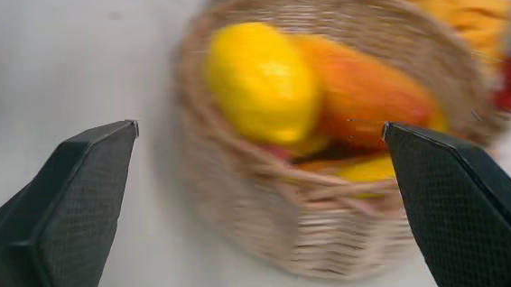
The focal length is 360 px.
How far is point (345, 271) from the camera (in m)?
0.198
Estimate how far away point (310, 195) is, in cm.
16.2
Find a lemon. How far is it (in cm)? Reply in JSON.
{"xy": [263, 84], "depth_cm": 18.1}
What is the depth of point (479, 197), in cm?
6.3
